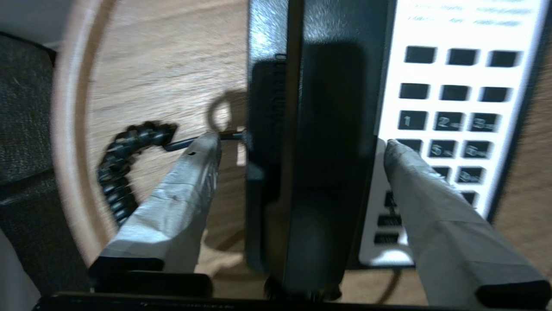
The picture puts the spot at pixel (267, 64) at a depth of 5.6 in.
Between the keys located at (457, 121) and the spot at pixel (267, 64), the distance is 4.4 in.
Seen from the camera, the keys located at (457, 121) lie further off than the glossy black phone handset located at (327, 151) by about 1.5 in.
